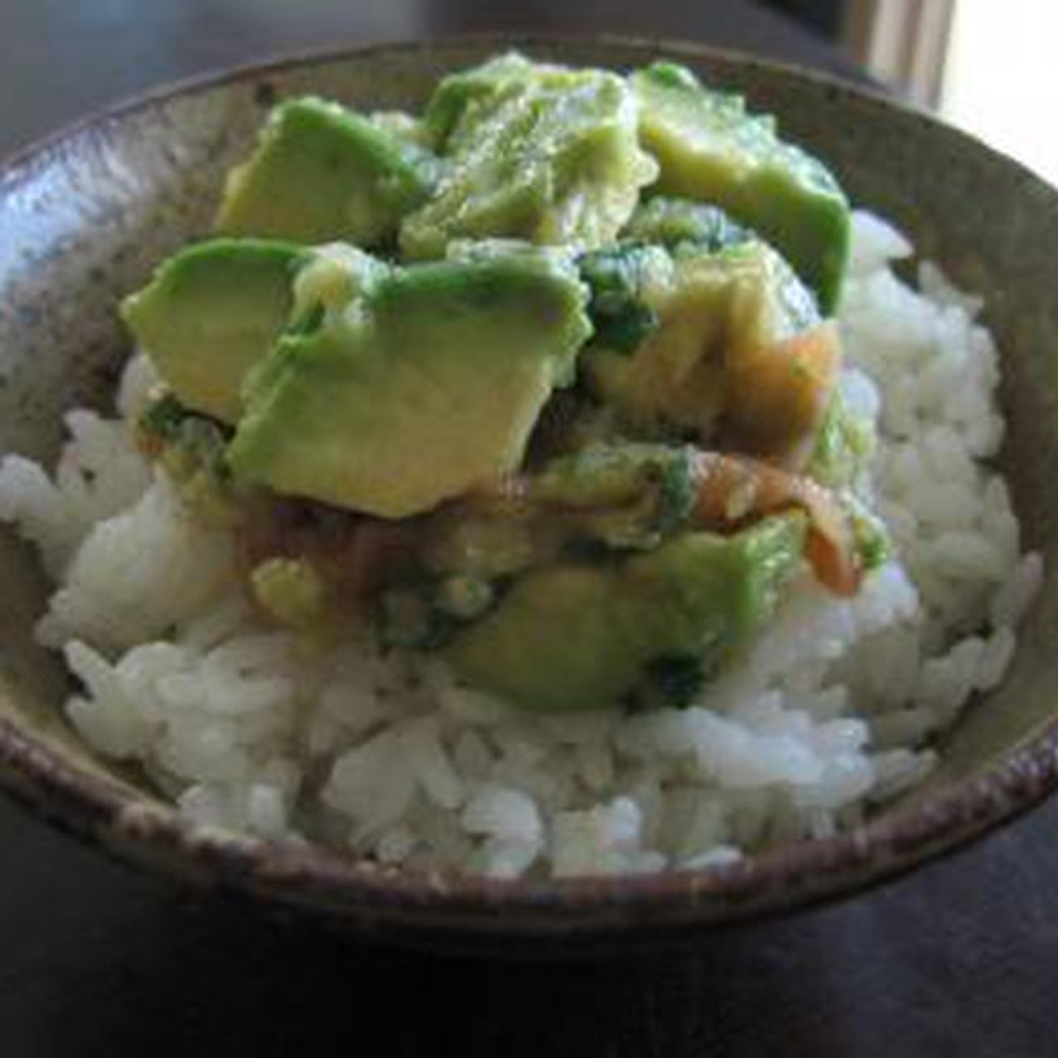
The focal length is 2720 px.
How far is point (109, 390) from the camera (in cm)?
33.8
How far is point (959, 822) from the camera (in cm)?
24.7
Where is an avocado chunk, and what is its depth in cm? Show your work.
Location: (414, 384)
Edge pixels: (235, 473), (582, 295)
Apparent size = sqrt((582 - 235)^2 + (473 - 295)^2) = 390 px
True size ≈ 3.8 cm
Distance = focal length * true size / apparent size = 2720 * 3.8 / 390 = 26.5 cm
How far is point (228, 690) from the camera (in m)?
0.286
